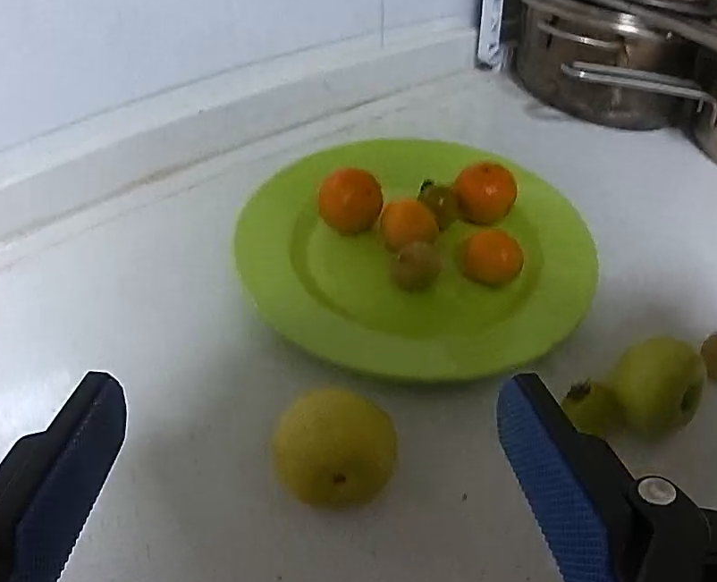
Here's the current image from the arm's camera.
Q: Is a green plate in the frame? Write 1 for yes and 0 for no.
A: 1
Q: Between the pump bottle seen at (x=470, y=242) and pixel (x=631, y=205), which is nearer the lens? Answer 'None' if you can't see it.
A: None
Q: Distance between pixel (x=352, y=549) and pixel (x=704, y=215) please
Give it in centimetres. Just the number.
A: 36.7
